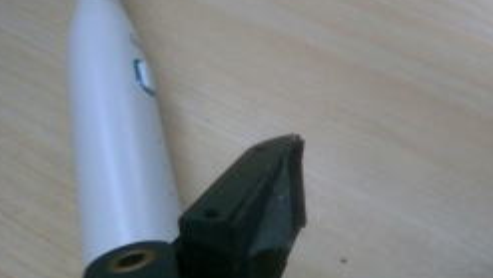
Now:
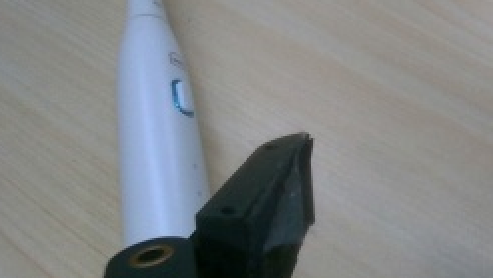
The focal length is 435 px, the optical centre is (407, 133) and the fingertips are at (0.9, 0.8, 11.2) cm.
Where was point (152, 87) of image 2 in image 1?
[108, 68]
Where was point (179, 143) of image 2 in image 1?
[137, 125]
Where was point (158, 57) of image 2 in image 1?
[114, 38]
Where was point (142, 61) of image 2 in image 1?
[96, 42]
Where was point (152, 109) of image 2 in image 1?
[107, 91]
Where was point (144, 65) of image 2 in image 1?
[98, 46]
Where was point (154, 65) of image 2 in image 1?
[110, 46]
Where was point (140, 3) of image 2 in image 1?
out of view
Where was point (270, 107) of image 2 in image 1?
[225, 84]
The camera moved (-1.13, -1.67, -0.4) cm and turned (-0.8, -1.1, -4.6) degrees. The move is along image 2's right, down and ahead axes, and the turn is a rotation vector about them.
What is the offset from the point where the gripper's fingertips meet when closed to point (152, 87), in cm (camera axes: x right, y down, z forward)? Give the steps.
In image 1: (108, 68)
Lens distortion: small
Corrected for the turn = (108, 68) rotated by (0.8, 1.1, 4.6) degrees = (126, 39)
Shift in y = 39 - 87 = -48 px
Pixels from centre = 39 - 133 = -94 px
Depth = (focal length × move down - pixels from centre × move ahead) / shift = (435 × (-1.67) - (-94) × (-0.4)) / (-48) = (-726.45 - 37.6) / (-48) = -764.05 / (-48) = 15.9 cm
Right of the camera = (x - centre x) × depth / focal length = (152 - 407) × 15.9 / 435 = -9.3 cm
Down from the camera = (y - centre y) × depth / focal length = (87 - 133) × 15.9 / 435 = -1.7 cm
From the fingertips = (right, down, depth) - fingertips = (-9.3, -1.7, 15.9) - (0.9, 0.8, 11.2) = (-10.2, -2.5, 4.7) cm
If I closed now, would that point be between the fingertips? no
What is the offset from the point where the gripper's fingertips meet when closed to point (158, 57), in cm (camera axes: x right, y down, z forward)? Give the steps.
In image 1: (114, 38)
Lens distortion: small
Corrected for the turn = (114, 38) rotated by (0.8, 1.1, 4.6) degrees = (134, 10)
Shift in y = 10 - 57 = -47 px
Pixels from centre = 10 - 133 = -123 px
Depth = (focal length × move down - pixels from centre × move ahead) / shift = (435 × (-1.67) - (-123) × (-0.4)) / (-47) = (-726.45 - 49.2) / (-47) = -775.65 / (-47) = 16.5 cm
Right of the camera = (x - centre x) × depth / focal length = (158 - 407) × 16.5 / 435 = -9.4 cm
Down from the camera = (y - centre y) × depth / focal length = (57 - 133) × 16.5 / 435 = -2.9 cm
From the fingertips = (right, down, depth) - fingertips = (-9.4, -2.9, 16.5) - (0.9, 0.8, 11.2) = (-10.3, -3.7, 5.3) cm
If I closed now, would that point be between the fingertips? no
